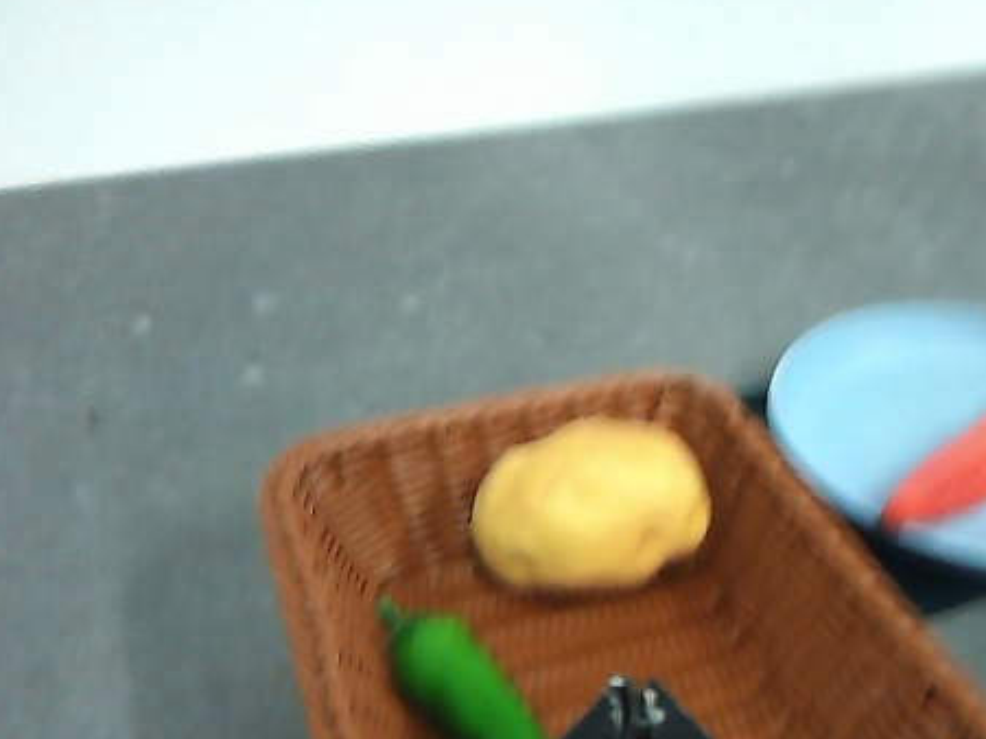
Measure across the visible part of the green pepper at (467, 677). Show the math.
True size ≈ 2.9 cm
Edges: (426, 713), (492, 656)
Apparent size = √((492 − 426)² + (713 − 656)²) = 87 px
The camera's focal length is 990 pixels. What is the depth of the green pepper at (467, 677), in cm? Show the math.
Distance = focal length × true size ÷ apparent size = 990 × 2.9 ÷ 87 = 33.0 cm
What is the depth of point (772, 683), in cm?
37.2
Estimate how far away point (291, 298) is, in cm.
57.7
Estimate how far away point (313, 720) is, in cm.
29.1
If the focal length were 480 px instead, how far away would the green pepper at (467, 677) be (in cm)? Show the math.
Distance = focal length × true size ÷ apparent size = 480 × 2.9 ÷ 87 = 16.0 cm
